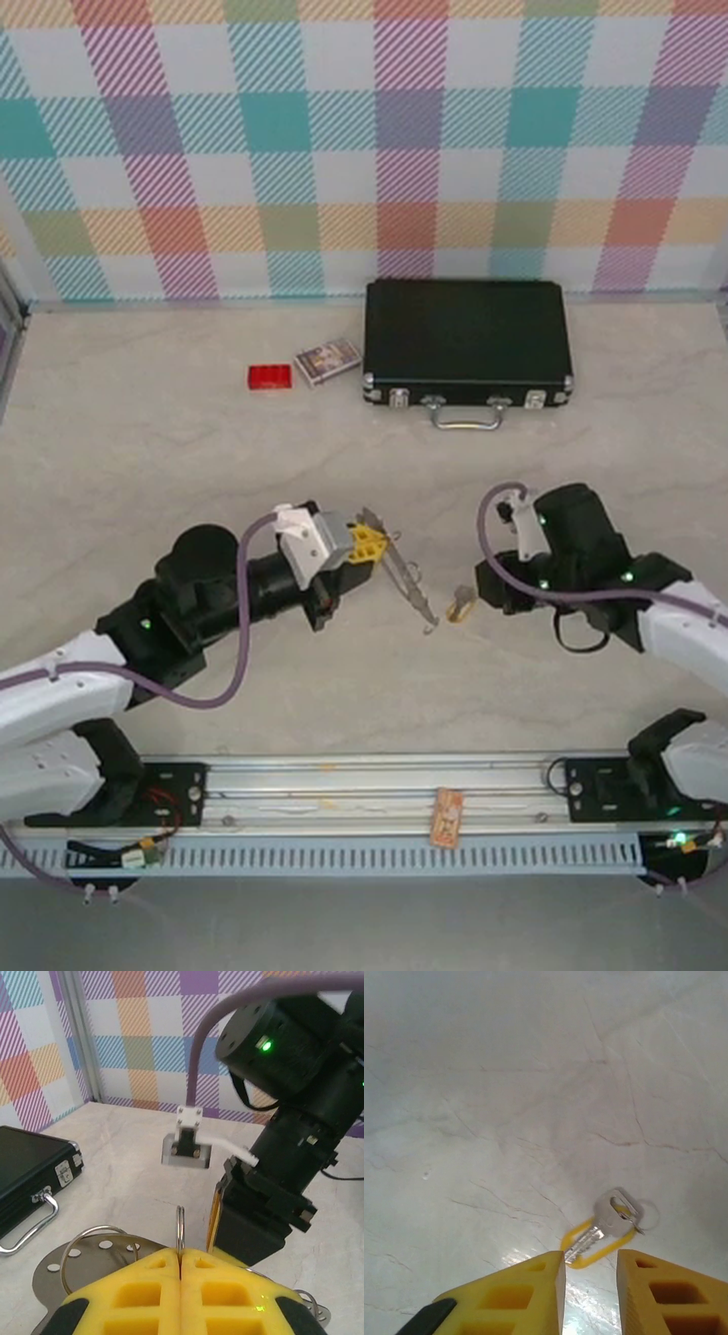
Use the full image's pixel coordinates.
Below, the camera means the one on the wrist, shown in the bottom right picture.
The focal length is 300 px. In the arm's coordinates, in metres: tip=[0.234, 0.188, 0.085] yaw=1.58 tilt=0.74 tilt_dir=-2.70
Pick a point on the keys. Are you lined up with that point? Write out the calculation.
Keys: pixel (610, 1215)
Going straight down, the gripper lands at: (639, 1244)
Offset right in the image ≈ -0.016 m
Offset up in the image ≈ 0.016 m
Image right, in the arm's axes = (cos(yaw), sin(yaw)) = (cos(1.58), sin(1.58)) = (-0.009, 1.000)
Image up, in the arm's axes = (-sin(yaw), cos(yaw)) = (-1.000, -0.009)
Move = offset right × image right + offset up × image up = -0.016 × (-0.009, 1.000) + 0.016 × (-1.000, -0.009) = (-0.016, -0.016) m
Target = tip + move = (0.234, 0.188) + (-0.016, -0.016) = (0.218, 0.172) m
Length of the move = √((-0.016)² + (-0.016)²) = 0.023 m
Lined up (within 0.02 m)? 0.023 ≥ 0.02, so no
